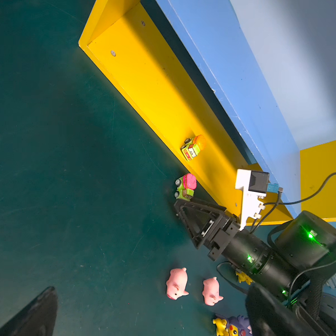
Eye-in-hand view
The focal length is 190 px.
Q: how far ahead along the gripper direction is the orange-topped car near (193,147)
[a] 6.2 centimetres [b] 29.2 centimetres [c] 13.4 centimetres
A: [b]
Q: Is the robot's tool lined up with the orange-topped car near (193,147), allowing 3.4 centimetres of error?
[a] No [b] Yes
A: [a]
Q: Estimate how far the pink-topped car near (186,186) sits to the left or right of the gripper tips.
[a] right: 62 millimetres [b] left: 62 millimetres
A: [a]
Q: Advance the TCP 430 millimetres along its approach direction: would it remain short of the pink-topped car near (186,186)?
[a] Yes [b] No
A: [b]
